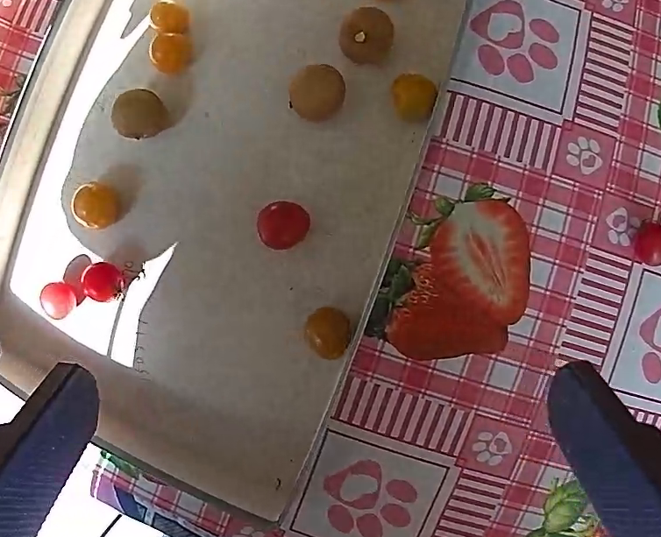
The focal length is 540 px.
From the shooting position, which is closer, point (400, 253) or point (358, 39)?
point (358, 39)

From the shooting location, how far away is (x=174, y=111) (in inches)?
10.50

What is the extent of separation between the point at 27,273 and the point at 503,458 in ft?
0.92

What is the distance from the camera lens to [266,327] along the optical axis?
262mm

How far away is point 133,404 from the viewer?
0.27 metres

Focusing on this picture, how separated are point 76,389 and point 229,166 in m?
0.18

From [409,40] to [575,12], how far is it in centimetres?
9.3

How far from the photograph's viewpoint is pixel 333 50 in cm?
25.5

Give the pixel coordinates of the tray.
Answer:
[406,178]

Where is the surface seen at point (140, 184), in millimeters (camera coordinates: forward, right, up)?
(269, -100, 43)

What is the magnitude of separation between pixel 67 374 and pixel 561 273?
8.68 inches

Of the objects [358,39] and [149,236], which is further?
[149,236]

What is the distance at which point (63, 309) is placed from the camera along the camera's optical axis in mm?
265

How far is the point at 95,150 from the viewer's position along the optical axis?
10.77 inches

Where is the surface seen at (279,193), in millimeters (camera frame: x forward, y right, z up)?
(260, -25, 36)

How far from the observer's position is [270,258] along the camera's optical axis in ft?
0.85

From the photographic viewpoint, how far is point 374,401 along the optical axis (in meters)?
0.26

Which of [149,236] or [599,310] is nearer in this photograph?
[599,310]
